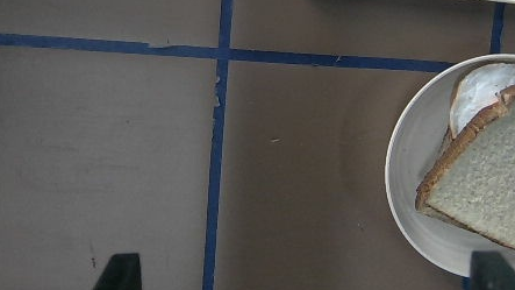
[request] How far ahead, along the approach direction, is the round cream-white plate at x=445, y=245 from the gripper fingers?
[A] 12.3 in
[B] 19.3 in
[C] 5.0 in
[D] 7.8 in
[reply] [A] 12.3 in
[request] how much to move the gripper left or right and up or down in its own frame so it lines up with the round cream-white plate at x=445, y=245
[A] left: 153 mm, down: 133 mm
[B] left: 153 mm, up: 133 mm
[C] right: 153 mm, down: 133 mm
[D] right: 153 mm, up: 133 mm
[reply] [C] right: 153 mm, down: 133 mm
